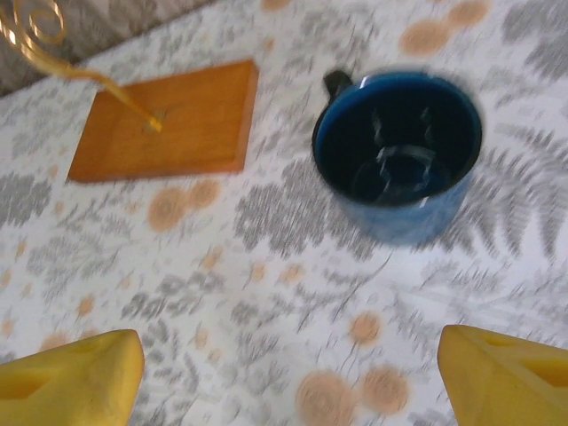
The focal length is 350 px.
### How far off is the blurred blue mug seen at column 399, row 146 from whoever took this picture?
Around 25.0 centimetres.

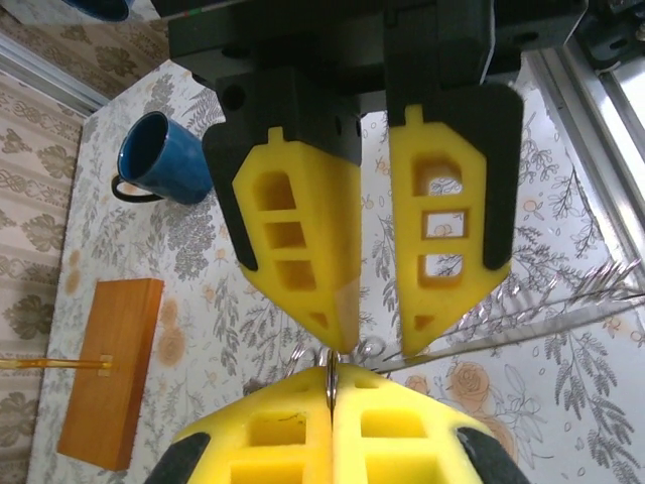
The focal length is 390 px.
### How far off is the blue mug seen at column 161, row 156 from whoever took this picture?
Around 42.0 centimetres.

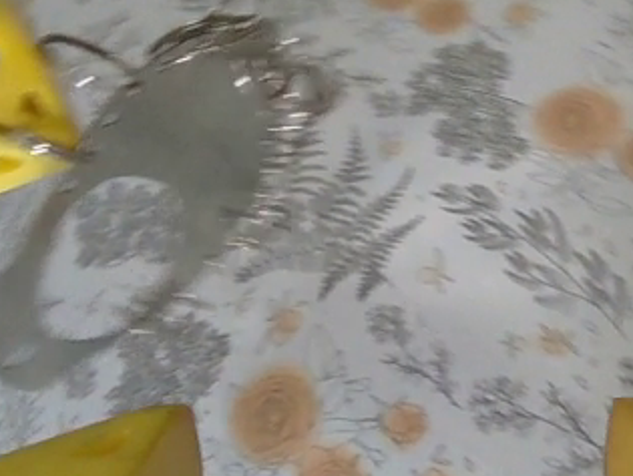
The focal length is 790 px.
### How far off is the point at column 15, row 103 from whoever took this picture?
Around 16.3 centimetres.

